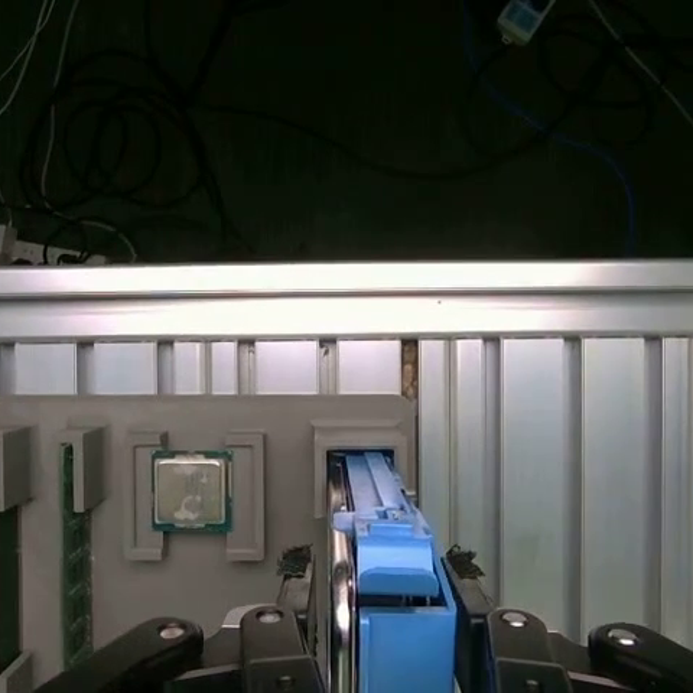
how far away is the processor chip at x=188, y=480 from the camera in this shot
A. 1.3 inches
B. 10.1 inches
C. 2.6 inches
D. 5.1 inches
B. 10.1 inches
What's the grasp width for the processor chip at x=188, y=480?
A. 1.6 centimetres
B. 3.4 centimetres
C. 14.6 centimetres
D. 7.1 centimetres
B. 3.4 centimetres
